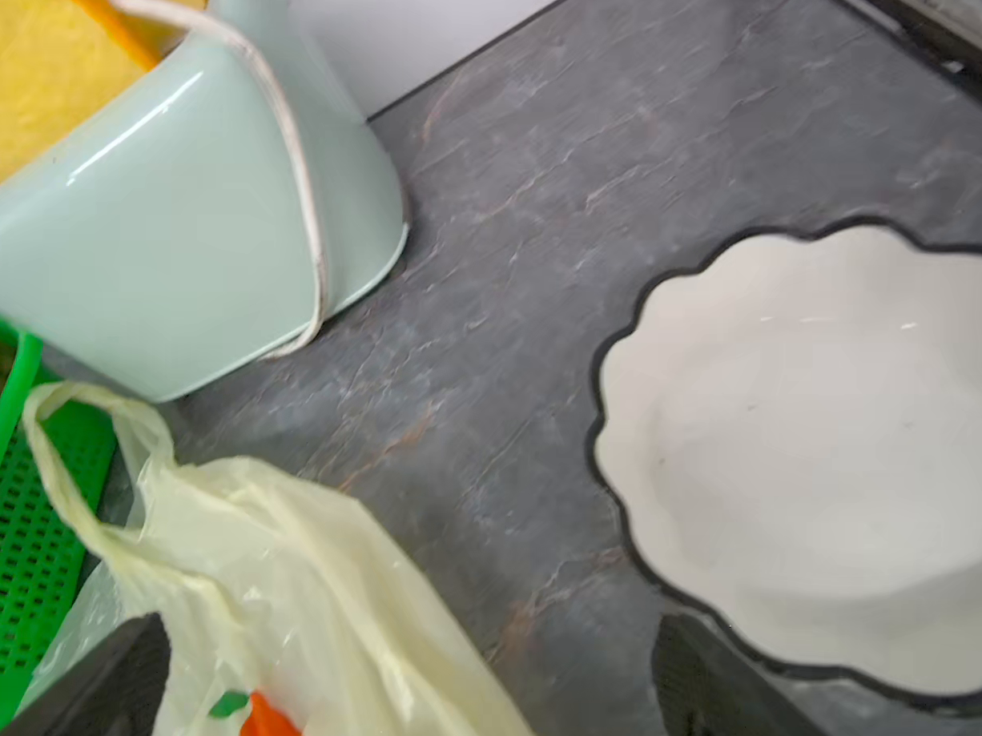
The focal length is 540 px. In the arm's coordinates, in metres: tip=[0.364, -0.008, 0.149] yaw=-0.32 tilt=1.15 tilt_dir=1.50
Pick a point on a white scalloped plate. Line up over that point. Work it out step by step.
White scalloped plate: at (867, 439)
Where the gripper would land: (600, 694)
Offset right in the picture ≈ 0.105 m
Offset up in the picture ≈ 0.067 m
Picture right, in the arm's axes = (cos(yaw), sin(yaw)) = (cos(-0.32), sin(-0.32)) = (0.949, -0.315)
Picture up, in the arm's axes = (-sin(yaw), cos(yaw)) = (0.315, 0.949)
Move = offset right · picture right + offset up · picture up = 0.105 · (0.949, -0.315) + 0.067 · (0.315, 0.949) = (0.121, 0.031) m
Target = tip + move = (0.364, -0.008) + (0.121, 0.031) = (0.485, 0.023) m
Length of the move = √(0.121² + 0.031²) = 0.125 m
Lined up before the move (within 0.02 m)? 0.125 ≥ 0.02, so no
